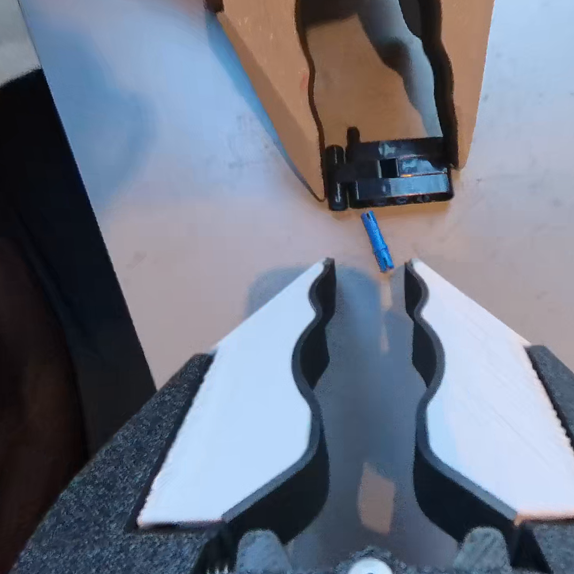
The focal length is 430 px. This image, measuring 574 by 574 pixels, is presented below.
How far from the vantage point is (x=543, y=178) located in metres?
0.15

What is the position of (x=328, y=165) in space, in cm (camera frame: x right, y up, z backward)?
(1.8, 4.6, -16.7)

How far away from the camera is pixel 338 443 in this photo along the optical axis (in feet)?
0.47

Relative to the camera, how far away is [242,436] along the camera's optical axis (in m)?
0.08

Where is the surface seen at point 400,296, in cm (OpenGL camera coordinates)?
(4.3, -0.4, -15.2)

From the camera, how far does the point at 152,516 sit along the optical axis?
66 millimetres

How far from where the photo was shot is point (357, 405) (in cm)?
14.5

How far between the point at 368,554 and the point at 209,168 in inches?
5.97

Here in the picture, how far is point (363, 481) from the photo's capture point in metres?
0.14

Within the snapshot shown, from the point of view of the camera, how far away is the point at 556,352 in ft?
0.44

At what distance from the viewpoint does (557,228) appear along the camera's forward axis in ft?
0.48

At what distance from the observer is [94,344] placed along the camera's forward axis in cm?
27.0

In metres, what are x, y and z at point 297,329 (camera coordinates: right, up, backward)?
(0.004, -0.010, -0.102)
